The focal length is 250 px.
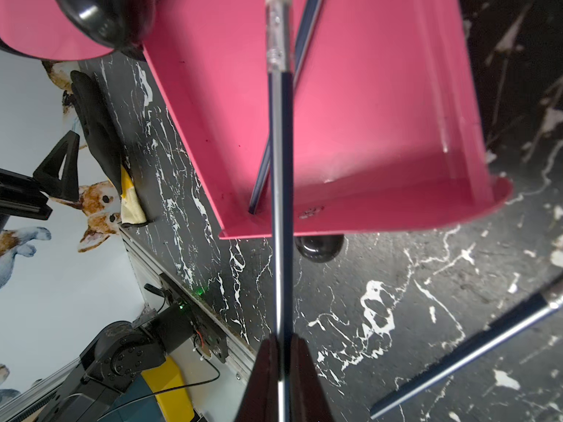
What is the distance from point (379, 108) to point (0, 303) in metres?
0.74

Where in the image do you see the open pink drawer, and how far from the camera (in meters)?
(382, 102), 0.121 meters

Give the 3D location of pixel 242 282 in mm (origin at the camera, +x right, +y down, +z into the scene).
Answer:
(-45, 79, 291)

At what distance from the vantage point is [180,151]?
28.1cm

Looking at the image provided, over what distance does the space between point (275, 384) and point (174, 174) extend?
0.955 feet

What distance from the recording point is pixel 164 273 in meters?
0.49

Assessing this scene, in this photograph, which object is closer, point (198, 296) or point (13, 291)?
point (198, 296)

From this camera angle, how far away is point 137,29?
0.09 m

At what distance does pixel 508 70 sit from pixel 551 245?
0.07m

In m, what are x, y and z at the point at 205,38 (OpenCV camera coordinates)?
(-0.052, -0.111, 0.170)

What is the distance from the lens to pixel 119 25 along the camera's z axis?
0.09 m

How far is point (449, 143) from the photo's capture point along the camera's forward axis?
109 mm

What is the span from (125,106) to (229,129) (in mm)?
233

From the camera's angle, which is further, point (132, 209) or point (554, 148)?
point (132, 209)

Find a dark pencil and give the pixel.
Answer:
(282, 147)

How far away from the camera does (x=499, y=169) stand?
0.10 meters

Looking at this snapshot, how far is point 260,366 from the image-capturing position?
7.1 cm

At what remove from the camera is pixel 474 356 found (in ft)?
0.44

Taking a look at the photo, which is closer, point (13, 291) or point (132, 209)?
point (132, 209)
